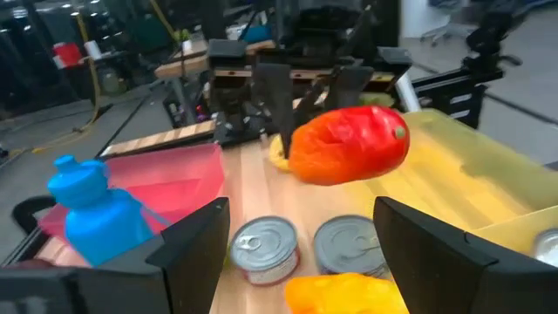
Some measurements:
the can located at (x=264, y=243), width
3.3 inches

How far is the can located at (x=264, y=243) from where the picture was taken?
13.7 inches

